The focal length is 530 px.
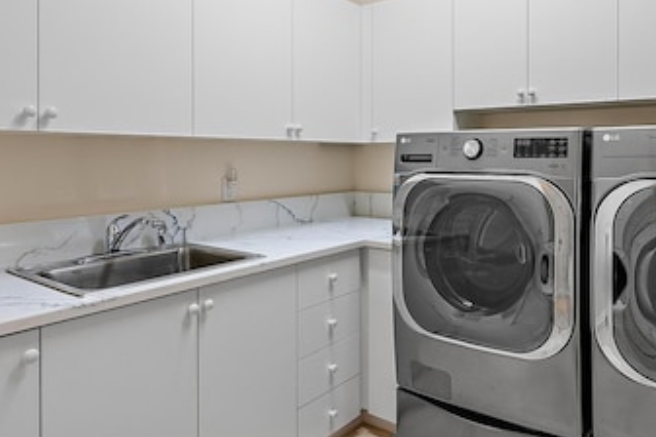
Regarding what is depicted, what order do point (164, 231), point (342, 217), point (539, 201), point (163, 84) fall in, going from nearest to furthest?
point (539, 201) < point (163, 84) < point (164, 231) < point (342, 217)

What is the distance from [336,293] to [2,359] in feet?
4.03

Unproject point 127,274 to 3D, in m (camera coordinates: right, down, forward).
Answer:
(-0.76, 0.20, 2.29)

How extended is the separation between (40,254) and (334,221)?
1518 mm

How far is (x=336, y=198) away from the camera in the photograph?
3.27 metres

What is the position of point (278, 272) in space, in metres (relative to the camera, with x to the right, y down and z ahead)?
(-0.17, 0.20, 2.13)

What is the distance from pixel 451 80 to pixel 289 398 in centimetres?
160

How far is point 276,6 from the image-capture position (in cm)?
241

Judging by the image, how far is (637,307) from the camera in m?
1.53

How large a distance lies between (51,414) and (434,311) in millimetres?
1223

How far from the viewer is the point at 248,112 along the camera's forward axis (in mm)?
2356

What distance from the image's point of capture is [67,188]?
2178 millimetres

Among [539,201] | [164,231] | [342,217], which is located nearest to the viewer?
[539,201]

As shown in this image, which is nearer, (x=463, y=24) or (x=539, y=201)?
(x=539, y=201)

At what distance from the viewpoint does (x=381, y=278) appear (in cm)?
244

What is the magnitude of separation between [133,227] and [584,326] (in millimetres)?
1774

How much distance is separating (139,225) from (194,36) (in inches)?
31.7

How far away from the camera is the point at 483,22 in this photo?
7.51ft

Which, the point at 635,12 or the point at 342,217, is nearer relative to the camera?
the point at 635,12

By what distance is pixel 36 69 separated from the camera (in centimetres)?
173

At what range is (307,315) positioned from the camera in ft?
7.42

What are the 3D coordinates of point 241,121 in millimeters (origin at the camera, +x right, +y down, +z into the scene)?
(-354, -424, 2328)

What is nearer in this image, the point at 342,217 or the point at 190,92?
the point at 190,92
